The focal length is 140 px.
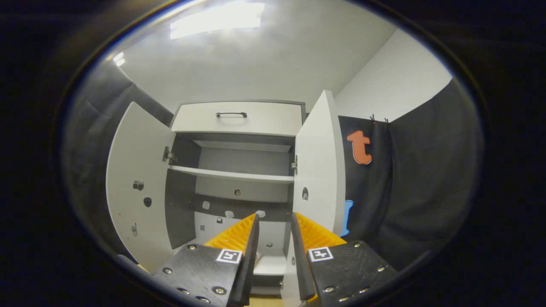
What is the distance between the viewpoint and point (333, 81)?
1751mm

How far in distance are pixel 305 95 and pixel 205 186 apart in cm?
229.3

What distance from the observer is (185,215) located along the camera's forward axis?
0.505 m

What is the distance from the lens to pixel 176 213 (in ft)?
1.416

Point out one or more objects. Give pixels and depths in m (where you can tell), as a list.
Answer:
- open cabinet (239, 170)
- dark handle (231, 114): 0.441 m

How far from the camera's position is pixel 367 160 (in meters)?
0.768

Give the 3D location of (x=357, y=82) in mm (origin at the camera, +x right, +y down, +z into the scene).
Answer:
(1246, -1252, 1463)

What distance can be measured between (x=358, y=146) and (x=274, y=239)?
2.733ft

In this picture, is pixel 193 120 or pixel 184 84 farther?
pixel 184 84

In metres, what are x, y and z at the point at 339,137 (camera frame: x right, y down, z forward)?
(0.093, -0.030, 0.175)

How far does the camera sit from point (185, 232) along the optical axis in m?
0.468

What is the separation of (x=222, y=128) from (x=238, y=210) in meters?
0.460

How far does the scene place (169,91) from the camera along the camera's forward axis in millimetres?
1713

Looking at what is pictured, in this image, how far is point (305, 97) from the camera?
2.236 meters

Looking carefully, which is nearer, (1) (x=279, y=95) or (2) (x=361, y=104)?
(2) (x=361, y=104)

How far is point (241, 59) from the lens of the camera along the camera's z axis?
136.5 cm

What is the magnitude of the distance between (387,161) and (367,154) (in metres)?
0.199
